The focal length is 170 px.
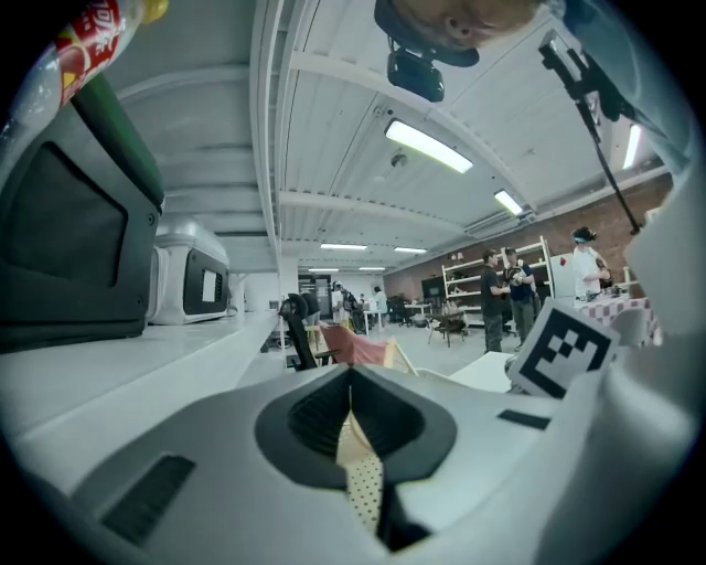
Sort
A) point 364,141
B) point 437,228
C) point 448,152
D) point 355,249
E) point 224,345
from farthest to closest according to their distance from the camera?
1. point 355,249
2. point 437,228
3. point 364,141
4. point 448,152
5. point 224,345

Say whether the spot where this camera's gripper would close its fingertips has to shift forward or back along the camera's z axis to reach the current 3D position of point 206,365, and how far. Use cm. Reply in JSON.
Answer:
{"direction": "back", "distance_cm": 2.4}

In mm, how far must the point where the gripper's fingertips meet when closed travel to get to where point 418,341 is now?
4125

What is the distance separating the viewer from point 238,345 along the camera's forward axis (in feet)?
0.529

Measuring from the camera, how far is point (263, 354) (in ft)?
4.664

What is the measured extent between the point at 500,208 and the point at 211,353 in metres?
4.938

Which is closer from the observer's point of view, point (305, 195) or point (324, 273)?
point (305, 195)

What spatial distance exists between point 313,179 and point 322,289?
11.695ft

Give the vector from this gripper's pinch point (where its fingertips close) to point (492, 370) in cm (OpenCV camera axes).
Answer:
(50.6, 26.6, 34.8)

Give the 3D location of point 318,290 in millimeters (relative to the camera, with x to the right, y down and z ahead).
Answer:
(-1082, 245, 5254)

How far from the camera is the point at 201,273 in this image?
31.3 cm

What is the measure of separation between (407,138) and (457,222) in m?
3.420

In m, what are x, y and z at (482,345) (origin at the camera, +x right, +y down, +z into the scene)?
(2.563, 1.235, 2.650)

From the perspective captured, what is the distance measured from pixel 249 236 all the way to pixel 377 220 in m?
3.275

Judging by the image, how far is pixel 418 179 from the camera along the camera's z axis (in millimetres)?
2300

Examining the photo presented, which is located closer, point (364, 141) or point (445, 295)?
point (364, 141)

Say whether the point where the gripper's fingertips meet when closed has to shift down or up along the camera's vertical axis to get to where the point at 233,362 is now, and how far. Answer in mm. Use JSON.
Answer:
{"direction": "down", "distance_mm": 25}

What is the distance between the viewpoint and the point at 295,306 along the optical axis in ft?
3.416

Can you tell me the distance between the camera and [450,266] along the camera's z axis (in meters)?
4.947

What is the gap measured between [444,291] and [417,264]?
1.328m

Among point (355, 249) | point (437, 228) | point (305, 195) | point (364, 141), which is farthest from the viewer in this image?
point (355, 249)

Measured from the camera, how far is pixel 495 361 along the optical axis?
0.510 meters

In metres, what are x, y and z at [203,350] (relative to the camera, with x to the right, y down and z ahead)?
(-0.102, 0.046, 0.087)

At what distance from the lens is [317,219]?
335.2 cm

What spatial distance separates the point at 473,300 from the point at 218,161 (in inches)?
228.55

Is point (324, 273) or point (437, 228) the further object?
point (324, 273)

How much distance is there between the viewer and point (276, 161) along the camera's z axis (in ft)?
2.416
